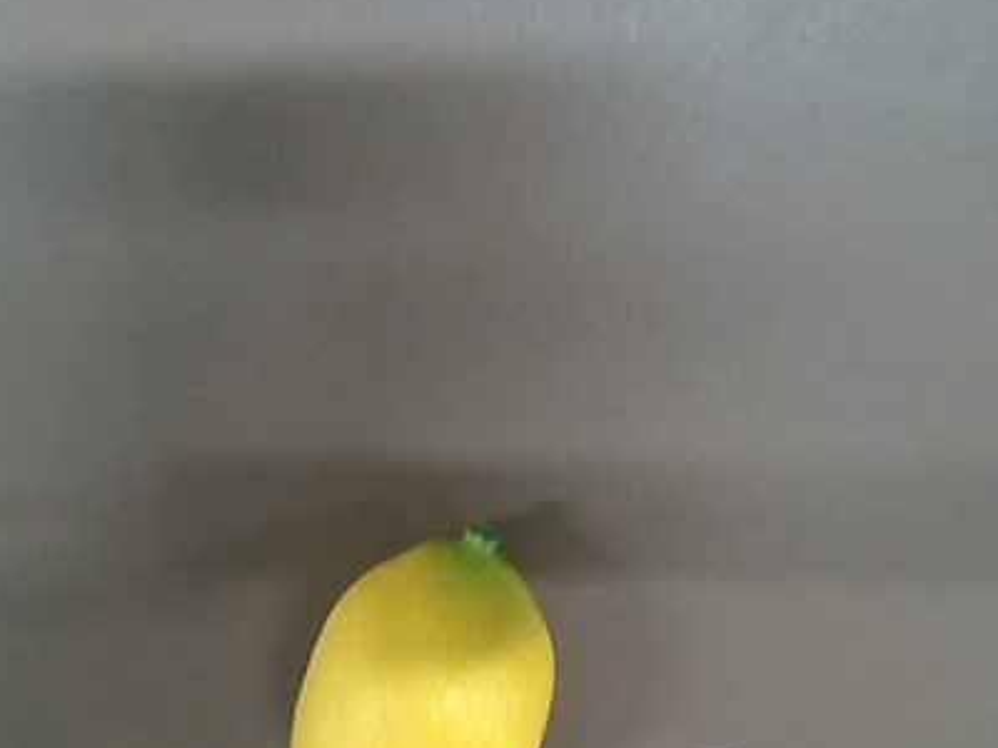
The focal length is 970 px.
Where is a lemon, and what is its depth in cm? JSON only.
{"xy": [430, 671], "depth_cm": 22.2}
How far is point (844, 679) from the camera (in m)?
0.272
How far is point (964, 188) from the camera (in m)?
0.223
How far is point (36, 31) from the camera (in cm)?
22.5
